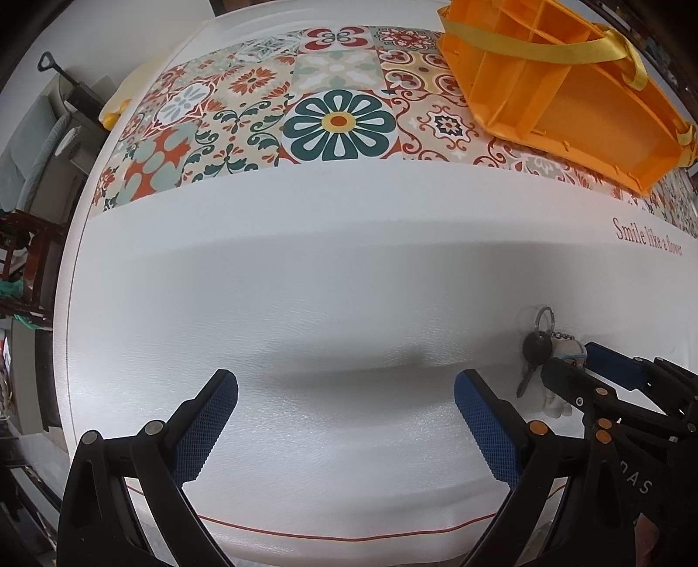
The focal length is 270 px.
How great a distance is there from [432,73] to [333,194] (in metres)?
0.20

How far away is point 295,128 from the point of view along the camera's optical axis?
184mm

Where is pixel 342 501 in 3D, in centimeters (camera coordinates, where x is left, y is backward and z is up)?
(0.2, -13.1, -12.7)

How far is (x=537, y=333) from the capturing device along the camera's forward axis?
14.3cm

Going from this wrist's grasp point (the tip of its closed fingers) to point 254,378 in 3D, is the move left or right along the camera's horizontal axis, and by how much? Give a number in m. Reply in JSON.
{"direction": "left", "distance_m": 0.054}

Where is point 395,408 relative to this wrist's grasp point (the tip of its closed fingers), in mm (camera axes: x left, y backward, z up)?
(-28, -12, -29)

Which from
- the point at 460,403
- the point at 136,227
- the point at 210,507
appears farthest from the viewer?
the point at 136,227

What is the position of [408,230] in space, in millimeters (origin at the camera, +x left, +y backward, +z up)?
(-39, -162, 42)

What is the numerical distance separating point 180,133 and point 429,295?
275 millimetres

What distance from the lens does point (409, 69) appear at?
0.20m

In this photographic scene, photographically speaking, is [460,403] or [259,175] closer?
[460,403]

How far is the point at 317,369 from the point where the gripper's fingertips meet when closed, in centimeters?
2.5

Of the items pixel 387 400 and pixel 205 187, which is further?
pixel 205 187

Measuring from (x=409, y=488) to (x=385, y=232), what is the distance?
0.16 m

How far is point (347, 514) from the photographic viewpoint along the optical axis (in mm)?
129

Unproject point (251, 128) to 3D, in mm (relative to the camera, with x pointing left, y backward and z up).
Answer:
(81, -187, 144)

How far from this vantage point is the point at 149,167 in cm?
18.9

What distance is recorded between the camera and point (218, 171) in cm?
17.9

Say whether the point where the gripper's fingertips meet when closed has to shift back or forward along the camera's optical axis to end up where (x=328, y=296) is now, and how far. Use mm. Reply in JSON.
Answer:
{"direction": "forward", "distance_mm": 25}

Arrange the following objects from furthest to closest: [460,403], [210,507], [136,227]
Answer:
[136,227] → [210,507] → [460,403]

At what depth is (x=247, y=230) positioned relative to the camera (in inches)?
6.58

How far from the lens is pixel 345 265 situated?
0.522 feet

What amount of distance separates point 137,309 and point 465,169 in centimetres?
27.1

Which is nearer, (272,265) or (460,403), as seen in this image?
(460,403)

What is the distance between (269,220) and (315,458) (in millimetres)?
153

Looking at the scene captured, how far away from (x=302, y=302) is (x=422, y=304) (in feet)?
0.23

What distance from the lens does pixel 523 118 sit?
14.3 centimetres
